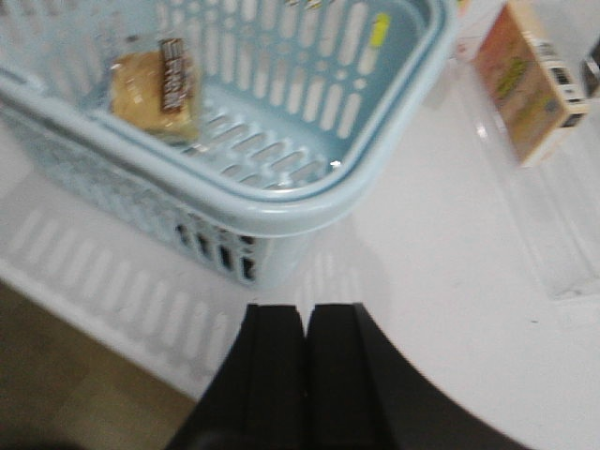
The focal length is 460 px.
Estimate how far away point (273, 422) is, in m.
0.074
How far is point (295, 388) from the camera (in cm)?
8.3
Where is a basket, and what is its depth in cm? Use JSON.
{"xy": [313, 89], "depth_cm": 43.1}
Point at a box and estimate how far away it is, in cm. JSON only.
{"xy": [536, 96], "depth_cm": 44.4}
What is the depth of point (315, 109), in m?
0.437
